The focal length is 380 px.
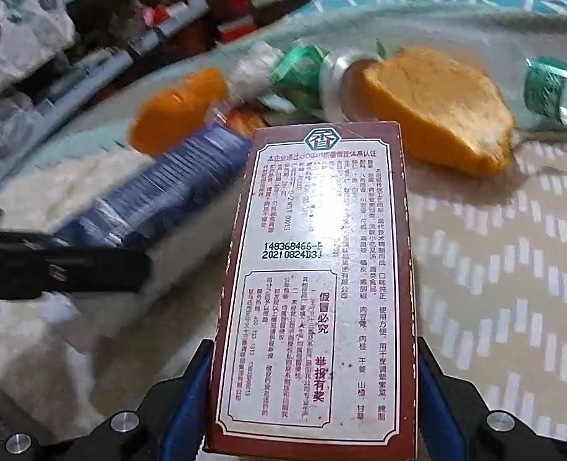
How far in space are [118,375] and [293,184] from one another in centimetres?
13.2

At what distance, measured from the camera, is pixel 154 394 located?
0.087m

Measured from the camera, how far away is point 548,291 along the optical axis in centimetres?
13.0

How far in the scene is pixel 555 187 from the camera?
16.9cm

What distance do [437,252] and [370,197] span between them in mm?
64

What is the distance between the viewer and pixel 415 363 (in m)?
0.092

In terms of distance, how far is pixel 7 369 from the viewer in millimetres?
206

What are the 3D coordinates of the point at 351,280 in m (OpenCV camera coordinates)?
(0.020, 0.014, 0.108)

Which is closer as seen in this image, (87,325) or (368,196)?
(368,196)

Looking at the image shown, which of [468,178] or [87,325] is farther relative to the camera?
[468,178]

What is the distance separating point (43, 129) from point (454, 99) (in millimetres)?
1198

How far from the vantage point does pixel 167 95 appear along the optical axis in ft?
0.886

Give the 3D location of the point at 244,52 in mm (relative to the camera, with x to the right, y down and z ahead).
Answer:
(-73, -315, 625)

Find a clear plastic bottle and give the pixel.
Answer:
(559, 96)

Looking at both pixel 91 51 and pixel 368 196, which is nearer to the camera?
pixel 368 196

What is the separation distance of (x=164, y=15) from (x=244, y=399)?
1.930m

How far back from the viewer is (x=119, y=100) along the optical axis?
2.183 feet

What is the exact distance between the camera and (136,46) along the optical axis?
1379mm
